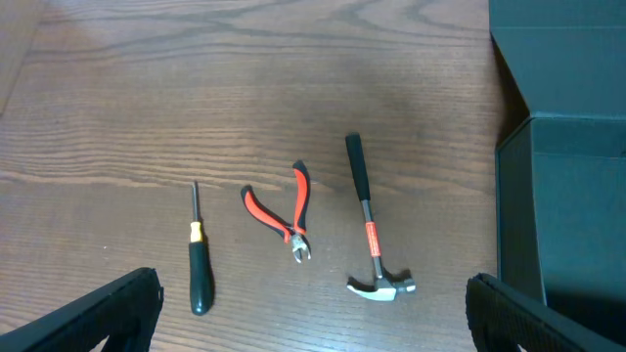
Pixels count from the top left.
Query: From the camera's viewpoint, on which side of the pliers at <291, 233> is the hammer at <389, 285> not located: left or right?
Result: left
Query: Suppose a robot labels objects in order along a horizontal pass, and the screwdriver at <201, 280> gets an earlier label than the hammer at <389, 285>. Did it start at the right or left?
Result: left
